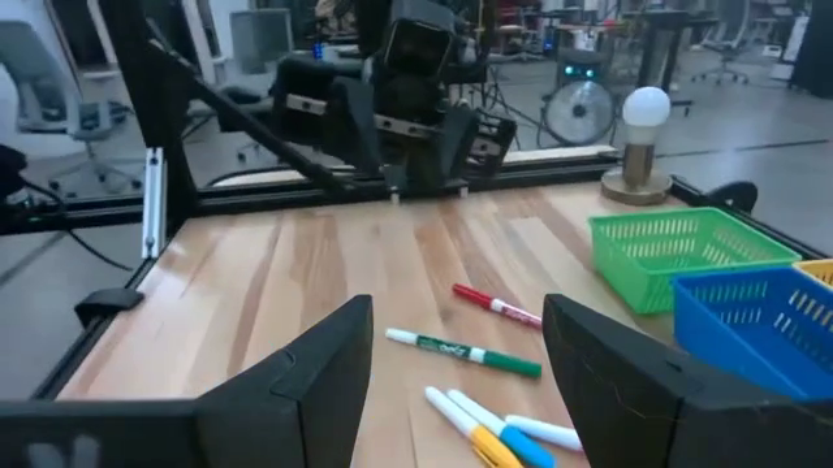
Is the green basket at pixel column 655, row 246 still farther away than 80 centimeters along the line the tool tip is pointing? Write 1 for yes and 0 for no.

0

What distance along the pointing axis separates the jaws from the thick red marker at pixel column 478, row 298?

27.4 centimeters

The thick red marker at pixel column 478, row 298 - right of the hand or not? Write 1 for yes and 0 for no.

1

